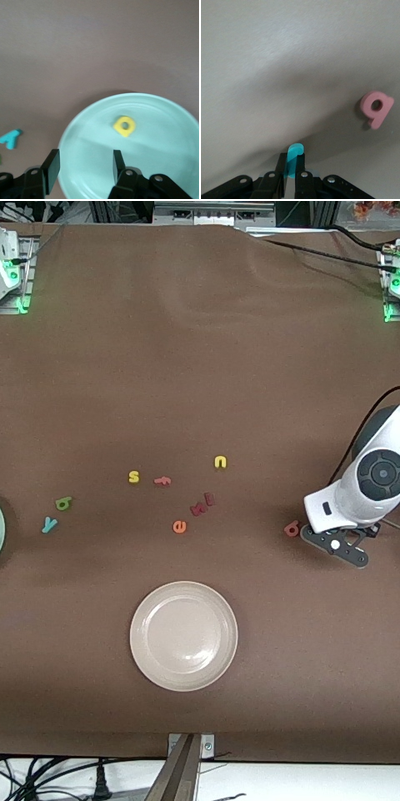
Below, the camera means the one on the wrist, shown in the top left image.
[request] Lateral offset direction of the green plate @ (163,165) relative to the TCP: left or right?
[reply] Right
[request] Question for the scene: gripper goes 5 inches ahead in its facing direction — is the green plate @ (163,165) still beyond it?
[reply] No
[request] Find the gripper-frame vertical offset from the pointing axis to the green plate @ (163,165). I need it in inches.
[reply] 1.6 inches down
